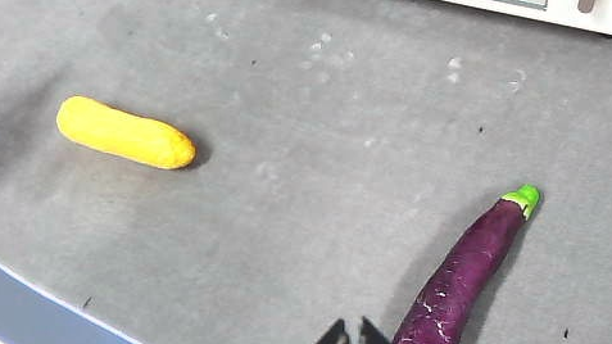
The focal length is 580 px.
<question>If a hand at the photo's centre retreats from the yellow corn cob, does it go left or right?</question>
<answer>right</answer>
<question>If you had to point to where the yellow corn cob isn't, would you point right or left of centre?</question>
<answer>right</answer>
